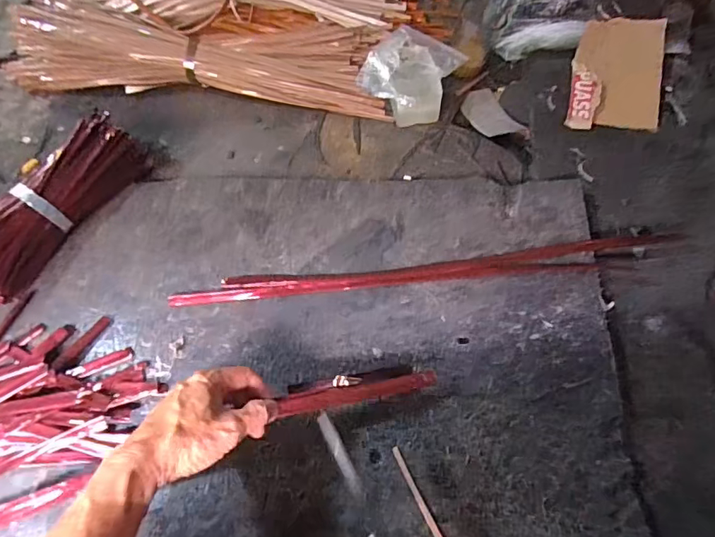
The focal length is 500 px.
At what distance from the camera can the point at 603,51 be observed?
27.09 inches

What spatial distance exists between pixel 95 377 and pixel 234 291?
166 mm

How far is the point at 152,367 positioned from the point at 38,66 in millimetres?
487

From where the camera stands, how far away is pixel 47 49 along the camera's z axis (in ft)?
2.313

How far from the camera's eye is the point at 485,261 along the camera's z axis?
1.889 ft

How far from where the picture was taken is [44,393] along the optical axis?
511 millimetres

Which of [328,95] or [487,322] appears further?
[328,95]

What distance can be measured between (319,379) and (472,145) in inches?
14.41

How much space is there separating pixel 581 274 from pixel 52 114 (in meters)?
0.735

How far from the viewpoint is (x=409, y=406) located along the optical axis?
0.516m

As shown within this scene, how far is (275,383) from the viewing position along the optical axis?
52.9cm

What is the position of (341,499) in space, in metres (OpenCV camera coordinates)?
(-0.015, 0.221, 0.478)

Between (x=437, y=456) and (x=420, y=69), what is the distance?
0.487 m

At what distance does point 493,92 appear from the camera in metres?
0.742

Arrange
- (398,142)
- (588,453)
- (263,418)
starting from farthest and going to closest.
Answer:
(398,142) > (588,453) > (263,418)

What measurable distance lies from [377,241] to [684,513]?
41.5cm

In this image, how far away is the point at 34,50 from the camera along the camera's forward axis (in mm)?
702

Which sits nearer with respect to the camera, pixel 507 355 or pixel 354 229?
pixel 507 355

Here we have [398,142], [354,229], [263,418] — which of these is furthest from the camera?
[398,142]

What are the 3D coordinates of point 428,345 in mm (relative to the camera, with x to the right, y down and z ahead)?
(76, 83, 540)

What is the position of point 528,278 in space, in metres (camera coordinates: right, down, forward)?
(0.192, 0.011, 0.565)

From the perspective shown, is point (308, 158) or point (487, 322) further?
point (308, 158)

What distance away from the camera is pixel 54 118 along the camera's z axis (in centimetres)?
70.9
